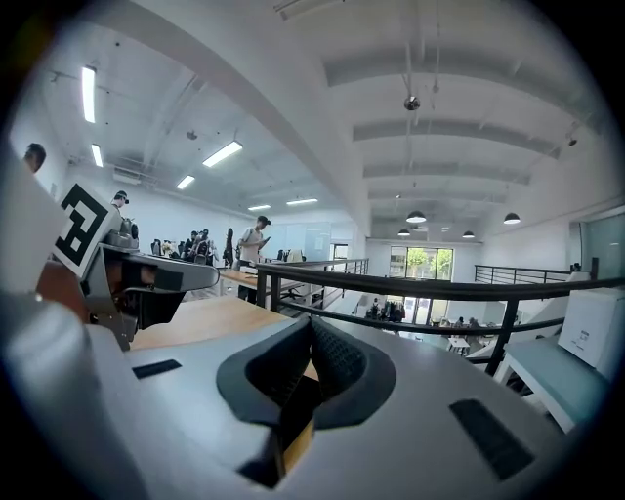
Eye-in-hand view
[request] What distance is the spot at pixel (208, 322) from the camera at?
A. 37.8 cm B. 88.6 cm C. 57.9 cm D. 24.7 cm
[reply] C. 57.9 cm
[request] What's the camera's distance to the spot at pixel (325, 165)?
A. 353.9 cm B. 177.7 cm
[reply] B. 177.7 cm
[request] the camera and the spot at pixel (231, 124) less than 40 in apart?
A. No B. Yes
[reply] A. No
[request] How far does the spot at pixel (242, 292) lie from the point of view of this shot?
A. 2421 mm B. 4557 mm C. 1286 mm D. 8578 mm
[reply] A. 2421 mm
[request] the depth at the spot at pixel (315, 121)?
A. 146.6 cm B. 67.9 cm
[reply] A. 146.6 cm
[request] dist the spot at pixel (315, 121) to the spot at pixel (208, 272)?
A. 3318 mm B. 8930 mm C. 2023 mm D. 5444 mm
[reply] C. 2023 mm
